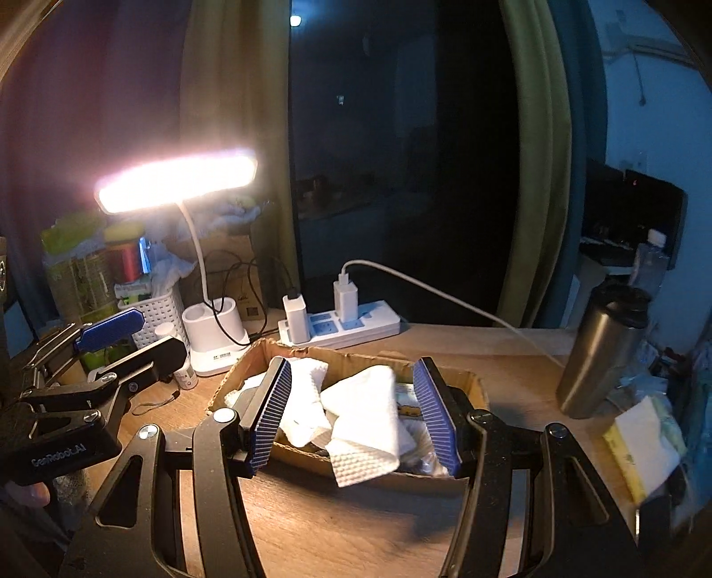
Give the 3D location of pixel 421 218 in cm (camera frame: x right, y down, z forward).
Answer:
(19.9, -20.6, 75.0)

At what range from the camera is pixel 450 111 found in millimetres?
629

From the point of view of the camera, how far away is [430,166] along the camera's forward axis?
0.694 metres

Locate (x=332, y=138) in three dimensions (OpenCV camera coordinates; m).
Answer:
(-0.051, -0.387, 0.622)

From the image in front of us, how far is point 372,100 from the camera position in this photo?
599 mm

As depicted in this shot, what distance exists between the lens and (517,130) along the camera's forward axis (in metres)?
0.633

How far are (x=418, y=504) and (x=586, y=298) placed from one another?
104.5cm

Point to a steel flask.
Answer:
[601, 351]

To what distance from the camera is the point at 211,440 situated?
0.212 feet

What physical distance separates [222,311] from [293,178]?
275 millimetres

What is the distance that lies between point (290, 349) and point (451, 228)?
63.7 cm

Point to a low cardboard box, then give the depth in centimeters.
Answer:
(232, 378), 27.2 centimeters

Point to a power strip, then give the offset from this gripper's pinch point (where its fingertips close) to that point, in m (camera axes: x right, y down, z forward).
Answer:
(343, 325), offset (-0.015, 0.017, 0.294)

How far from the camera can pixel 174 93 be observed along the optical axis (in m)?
0.397

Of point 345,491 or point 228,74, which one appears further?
point 228,74

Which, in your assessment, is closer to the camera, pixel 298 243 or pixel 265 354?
pixel 265 354

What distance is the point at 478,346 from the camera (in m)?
0.394

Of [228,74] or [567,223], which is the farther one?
[567,223]

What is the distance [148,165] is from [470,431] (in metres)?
0.266

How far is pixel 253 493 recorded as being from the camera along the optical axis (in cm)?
20.4

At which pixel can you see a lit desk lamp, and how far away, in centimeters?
(178, 182), 18.7 centimeters
